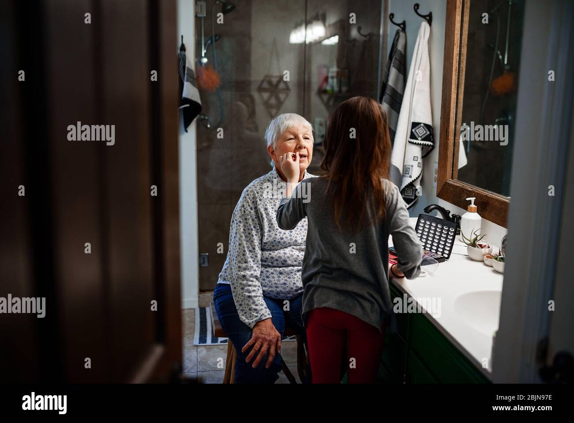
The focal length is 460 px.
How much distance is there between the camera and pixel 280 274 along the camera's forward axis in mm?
1631

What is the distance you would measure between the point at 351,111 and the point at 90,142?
82 centimetres

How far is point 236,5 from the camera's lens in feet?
8.82

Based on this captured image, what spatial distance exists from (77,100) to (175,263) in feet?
0.86

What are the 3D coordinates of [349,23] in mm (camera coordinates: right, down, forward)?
(381, -1144, 2785)

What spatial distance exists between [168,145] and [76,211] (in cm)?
16

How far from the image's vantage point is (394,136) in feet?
7.65

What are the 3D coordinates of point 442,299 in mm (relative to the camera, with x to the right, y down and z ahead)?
(432, 245, 1268)

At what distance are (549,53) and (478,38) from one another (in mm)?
1312

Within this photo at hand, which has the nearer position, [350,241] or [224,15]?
[350,241]

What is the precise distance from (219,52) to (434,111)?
1317 mm

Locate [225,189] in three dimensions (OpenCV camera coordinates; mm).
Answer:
(-389, -137, 2887)

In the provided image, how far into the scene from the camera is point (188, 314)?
9.30 ft

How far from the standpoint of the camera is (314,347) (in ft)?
4.38

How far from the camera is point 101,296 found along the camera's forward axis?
0.57 m

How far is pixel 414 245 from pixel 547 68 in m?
0.68

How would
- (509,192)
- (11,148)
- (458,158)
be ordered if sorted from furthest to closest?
(458,158), (509,192), (11,148)

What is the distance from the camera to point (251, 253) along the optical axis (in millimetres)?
1573

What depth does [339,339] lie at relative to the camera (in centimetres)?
132

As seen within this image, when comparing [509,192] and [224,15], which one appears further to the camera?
[224,15]

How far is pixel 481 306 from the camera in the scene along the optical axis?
1.32m

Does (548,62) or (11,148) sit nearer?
(11,148)

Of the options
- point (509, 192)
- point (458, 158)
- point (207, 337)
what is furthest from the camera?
point (207, 337)
